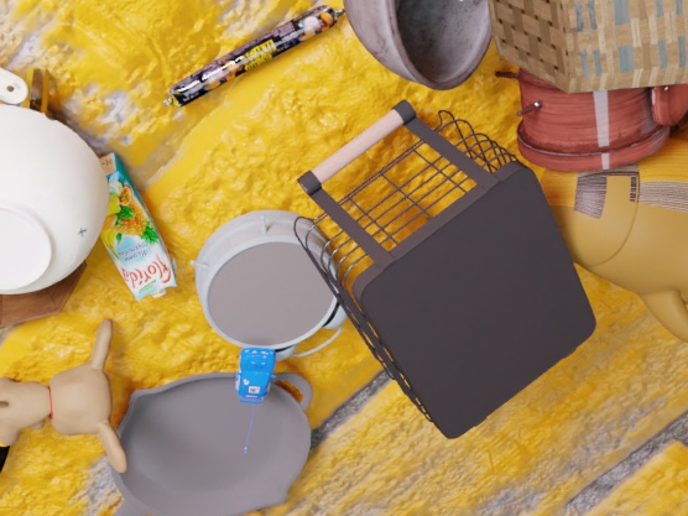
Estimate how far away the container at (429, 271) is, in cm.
92.8
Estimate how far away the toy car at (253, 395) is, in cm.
100.3
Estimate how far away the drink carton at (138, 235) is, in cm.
92.4
